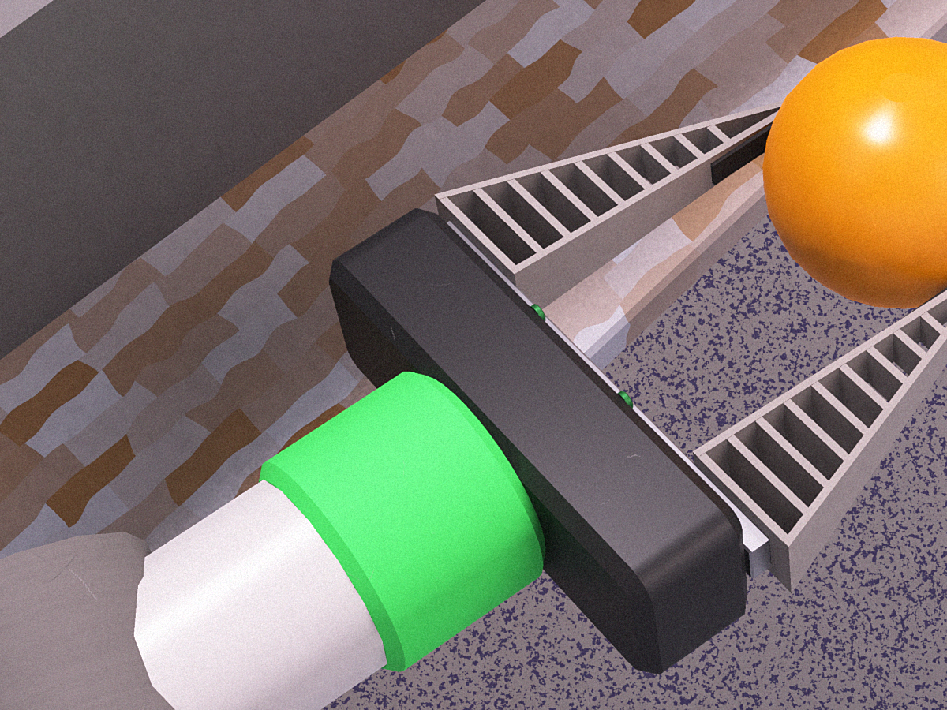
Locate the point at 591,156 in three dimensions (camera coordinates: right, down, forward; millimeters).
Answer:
(30, -50, 667)

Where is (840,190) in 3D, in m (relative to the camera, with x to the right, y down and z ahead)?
(0.087, -0.039, 0.626)

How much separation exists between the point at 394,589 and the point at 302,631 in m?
0.023

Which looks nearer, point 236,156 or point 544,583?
point 236,156

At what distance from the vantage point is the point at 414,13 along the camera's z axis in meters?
0.756

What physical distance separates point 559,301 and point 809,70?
10.4 cm

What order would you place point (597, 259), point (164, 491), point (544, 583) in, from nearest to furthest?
1. point (597, 259)
2. point (164, 491)
3. point (544, 583)

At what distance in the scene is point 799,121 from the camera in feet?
2.092

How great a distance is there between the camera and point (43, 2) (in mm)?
599

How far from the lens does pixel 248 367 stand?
0.751 m

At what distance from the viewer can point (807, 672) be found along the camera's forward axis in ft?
4.612

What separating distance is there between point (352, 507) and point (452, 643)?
83.2 cm

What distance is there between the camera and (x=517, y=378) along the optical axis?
0.610 m

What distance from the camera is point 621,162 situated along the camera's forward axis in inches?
26.18

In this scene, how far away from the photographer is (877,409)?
2.008 ft

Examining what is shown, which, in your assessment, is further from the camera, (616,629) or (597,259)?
(597,259)

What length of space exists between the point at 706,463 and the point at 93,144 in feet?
0.611

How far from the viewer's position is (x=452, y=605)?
1.955 feet

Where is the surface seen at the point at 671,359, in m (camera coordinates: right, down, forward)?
(0.110, 0.002, 1.460)

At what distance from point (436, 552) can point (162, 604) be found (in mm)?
62

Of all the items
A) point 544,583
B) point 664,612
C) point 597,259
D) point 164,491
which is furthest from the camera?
point 544,583

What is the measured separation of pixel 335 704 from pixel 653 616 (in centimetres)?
83.6

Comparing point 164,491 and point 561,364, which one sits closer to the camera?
point 561,364
